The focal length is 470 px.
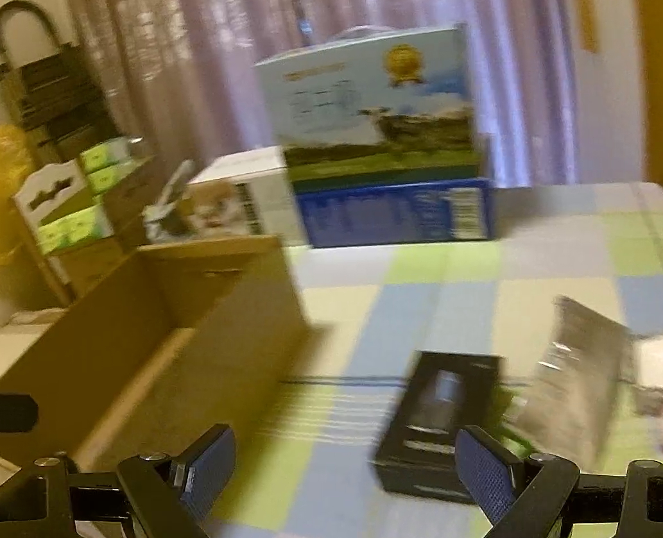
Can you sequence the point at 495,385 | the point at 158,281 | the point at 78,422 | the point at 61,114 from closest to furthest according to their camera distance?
the point at 495,385 → the point at 78,422 → the point at 158,281 → the point at 61,114

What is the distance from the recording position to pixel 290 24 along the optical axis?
58.87 inches

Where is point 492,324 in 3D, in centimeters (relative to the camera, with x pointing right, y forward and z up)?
(17.0, 48.7, -5.6)

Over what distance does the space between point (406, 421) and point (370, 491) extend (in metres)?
0.064

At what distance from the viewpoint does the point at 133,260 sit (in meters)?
0.566

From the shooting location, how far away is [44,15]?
164.9 centimetres

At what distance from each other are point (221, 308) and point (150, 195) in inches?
46.61

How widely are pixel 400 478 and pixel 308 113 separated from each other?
0.477 metres

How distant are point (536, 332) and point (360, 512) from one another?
258 millimetres

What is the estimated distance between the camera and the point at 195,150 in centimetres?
190.8

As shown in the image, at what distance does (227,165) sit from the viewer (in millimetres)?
781

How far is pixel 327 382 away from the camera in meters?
0.476

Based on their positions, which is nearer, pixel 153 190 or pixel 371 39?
pixel 371 39

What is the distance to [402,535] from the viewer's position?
1.002 feet

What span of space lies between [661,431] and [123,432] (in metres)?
0.392

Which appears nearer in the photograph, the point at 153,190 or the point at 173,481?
the point at 173,481

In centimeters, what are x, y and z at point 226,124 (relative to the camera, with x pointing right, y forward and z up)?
(-41.5, 181.3, 57.8)

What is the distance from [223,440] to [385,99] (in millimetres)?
541

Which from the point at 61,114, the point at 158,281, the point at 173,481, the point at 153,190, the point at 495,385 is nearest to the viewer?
the point at 173,481

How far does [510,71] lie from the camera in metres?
1.379

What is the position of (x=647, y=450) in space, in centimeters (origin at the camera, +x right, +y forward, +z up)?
(25.1, 30.1, -13.8)

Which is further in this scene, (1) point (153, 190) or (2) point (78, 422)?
(1) point (153, 190)

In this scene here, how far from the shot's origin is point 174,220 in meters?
1.348
